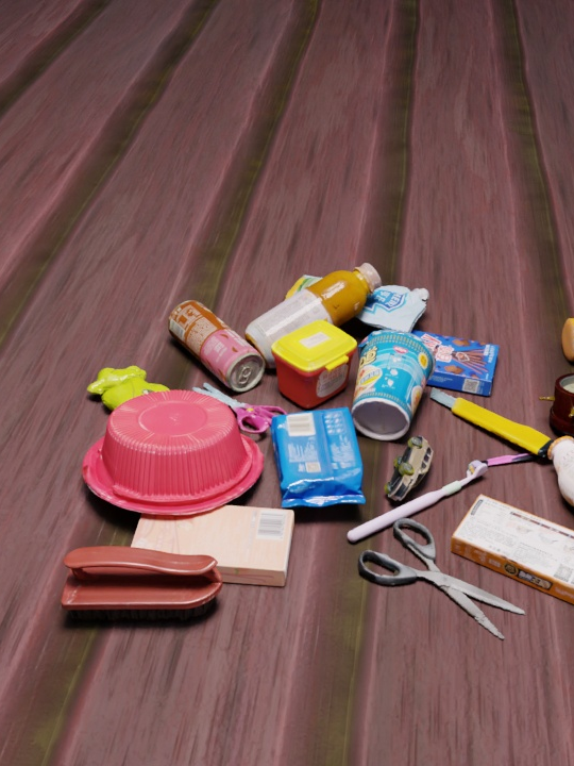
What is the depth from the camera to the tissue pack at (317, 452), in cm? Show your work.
Opposite edges: (317, 410), (317, 508)
Physical span across the view: about 10.9 cm
Apparent span = 508 - 410 = 98 px
Focal length: about 980 px
Depth = focal length * physical span / apparent span = 980 * 10.9 / 98 = 109.0 cm
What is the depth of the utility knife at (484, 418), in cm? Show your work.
Opposite edges: (430, 391), (549, 449)
Physical span across the view: about 16.1 cm
Apparent span = sqrt((549 - 430)^2 + (449 - 391)^2) = 132 px
Depth = focal length * physical span / apparent span = 980 * 16.1 / 132 = 119.5 cm
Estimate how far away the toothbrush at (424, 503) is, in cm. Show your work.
Opposite edges: (349, 541), (486, 464)
Physical span across the view: about 17.3 cm
Apparent span = sqrt((486 - 349)^2 + (541 - 464)^2) = 157 px
Depth = focal length * physical span / apparent span = 980 * 17.3 / 157 = 108.0 cm
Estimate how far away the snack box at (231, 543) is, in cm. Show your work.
Opposite edges: (133, 536), (291, 548)
Physical span across the view: about 16.1 cm
Apparent span = sqrt((291 - 133)^2 + (548 - 536)^2) = 158 px
Depth = focal length * physical span / apparent span = 980 * 16.1 / 158 = 99.9 cm
